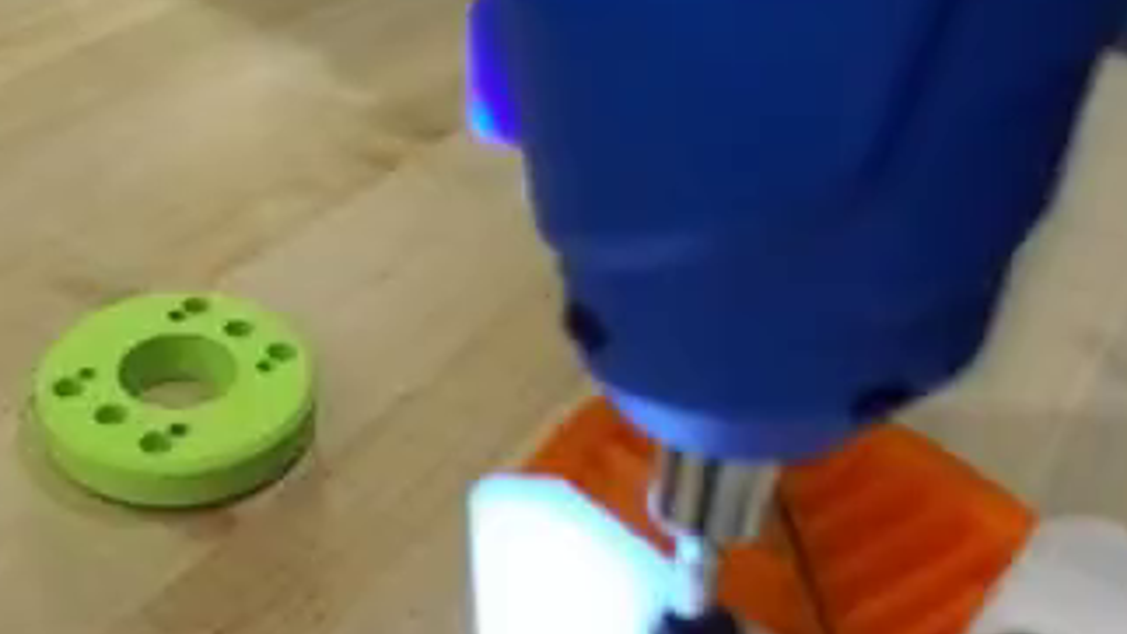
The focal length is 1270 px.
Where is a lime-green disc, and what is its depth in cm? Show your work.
Pixel: (180, 373)
Endpoints: (33, 401), (313, 401)
Size in pixels = 313 - 33 = 280 px
True size ≈ 8.6 cm
Depth = focal length × true size / size in pixels = 1270 × 8.6 / 280 = 39.0 cm
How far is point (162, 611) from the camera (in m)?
0.359
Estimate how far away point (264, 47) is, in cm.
64.1
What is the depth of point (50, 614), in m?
0.355
